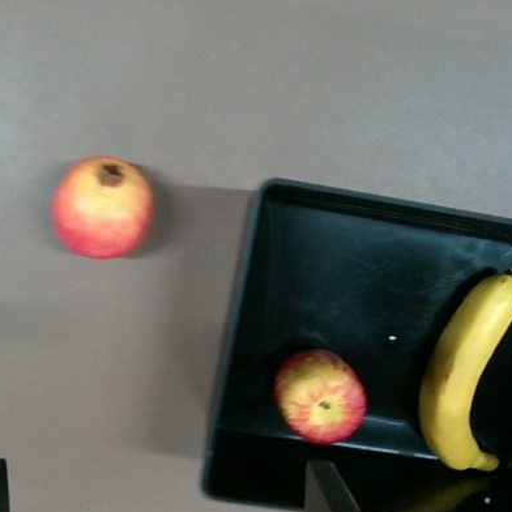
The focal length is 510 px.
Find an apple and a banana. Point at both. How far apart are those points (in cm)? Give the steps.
Apple: at (320, 396), depth ≈ 40.3 cm
Banana: at (465, 370), depth ≈ 42.6 cm
Offset in the image plane ≈ 13.0 cm
Depth offset = 42.6 - 40.3 = 2.3 cm
Distance = √(offset in the image plane² + depth offset²) = √(13.0² + 2.3²) = 13.2 cm
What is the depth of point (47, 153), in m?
0.424
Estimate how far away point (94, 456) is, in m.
0.491
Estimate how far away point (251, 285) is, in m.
0.451
